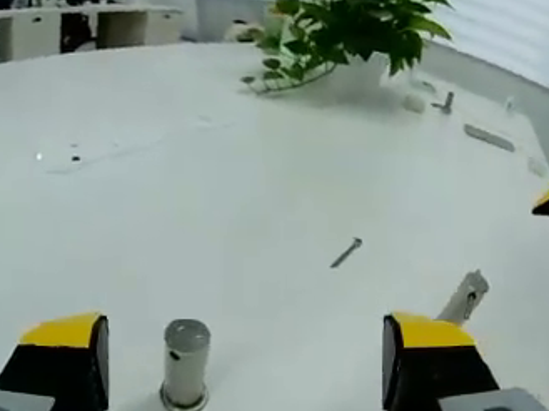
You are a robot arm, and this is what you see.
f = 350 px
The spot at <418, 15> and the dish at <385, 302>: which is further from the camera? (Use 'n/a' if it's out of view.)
n/a
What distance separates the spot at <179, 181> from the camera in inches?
14.1 inches
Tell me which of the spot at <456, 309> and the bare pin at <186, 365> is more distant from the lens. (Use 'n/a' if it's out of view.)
the spot at <456, 309>
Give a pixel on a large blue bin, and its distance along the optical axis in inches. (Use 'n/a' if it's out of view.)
n/a
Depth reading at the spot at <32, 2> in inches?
89.1 inches
